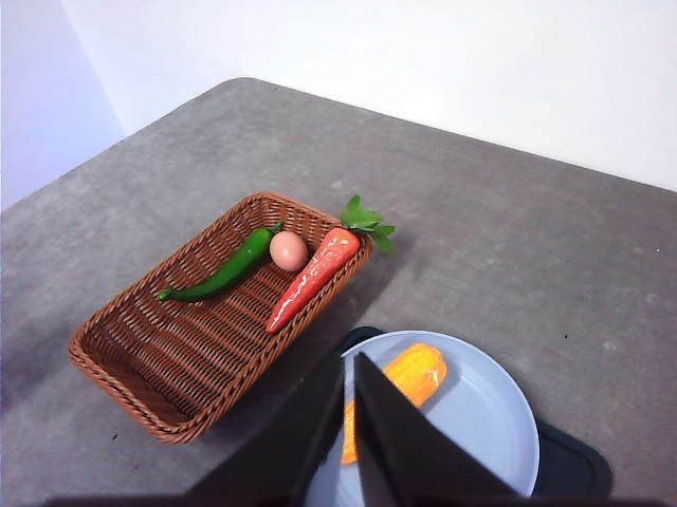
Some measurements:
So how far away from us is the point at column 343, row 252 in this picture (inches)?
20.0 in
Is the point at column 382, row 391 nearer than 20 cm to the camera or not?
yes
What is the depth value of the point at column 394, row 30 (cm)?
73.4 cm
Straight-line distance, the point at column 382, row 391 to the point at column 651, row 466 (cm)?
41.7 cm
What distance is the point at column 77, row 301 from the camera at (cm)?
60.2 cm
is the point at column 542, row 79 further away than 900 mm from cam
no
